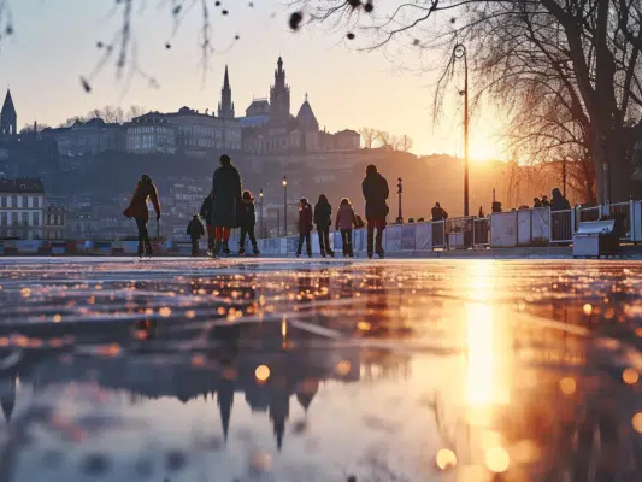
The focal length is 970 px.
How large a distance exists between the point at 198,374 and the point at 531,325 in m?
1.81

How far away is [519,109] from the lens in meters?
26.6

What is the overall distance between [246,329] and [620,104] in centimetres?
2577

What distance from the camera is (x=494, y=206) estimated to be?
1556 inches

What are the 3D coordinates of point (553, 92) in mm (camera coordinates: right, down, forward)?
(6492, -4154, 26886)

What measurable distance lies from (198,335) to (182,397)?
56.7 inches

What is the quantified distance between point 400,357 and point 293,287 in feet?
14.4

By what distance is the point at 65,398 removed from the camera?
2.01 meters

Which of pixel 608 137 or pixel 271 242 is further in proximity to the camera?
pixel 271 242

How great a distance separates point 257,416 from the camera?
1821 millimetres

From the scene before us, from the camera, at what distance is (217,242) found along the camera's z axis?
799 inches

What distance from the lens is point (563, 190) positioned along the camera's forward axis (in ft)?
147

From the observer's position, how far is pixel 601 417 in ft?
5.82

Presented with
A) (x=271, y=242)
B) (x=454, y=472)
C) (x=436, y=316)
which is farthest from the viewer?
(x=271, y=242)

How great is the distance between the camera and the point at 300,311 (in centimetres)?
465

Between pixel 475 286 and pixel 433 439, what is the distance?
582cm

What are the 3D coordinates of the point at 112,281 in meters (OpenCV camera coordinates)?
(-1.77, 0.34, 8.23)

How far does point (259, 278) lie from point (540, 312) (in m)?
4.55

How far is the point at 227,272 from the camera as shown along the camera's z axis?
10613mm

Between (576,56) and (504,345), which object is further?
(576,56)

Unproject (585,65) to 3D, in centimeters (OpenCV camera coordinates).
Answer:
(667, -441, 2421)

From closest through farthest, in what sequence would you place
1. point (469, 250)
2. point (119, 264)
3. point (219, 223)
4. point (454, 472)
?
point (454, 472)
point (119, 264)
point (219, 223)
point (469, 250)

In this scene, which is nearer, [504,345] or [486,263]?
[504,345]
